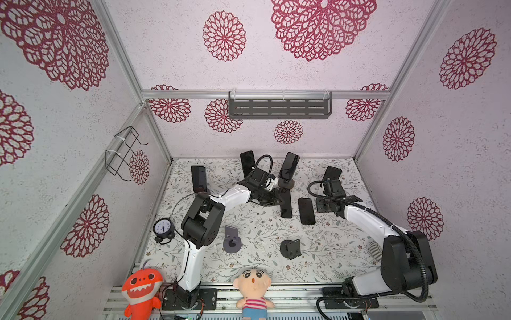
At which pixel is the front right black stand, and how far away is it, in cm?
(288, 246), 80.3 cm
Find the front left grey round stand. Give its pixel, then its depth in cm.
(232, 243), 84.6 cm
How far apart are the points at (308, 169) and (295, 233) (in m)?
0.424
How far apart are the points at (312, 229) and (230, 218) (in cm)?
40.3
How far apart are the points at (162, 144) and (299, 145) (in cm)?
81.6
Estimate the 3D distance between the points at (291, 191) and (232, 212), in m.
0.340
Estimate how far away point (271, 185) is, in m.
0.893
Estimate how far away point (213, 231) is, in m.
0.559
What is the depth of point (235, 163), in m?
1.223
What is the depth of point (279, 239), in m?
0.912
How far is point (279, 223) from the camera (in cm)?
96.1
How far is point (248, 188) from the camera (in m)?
0.727
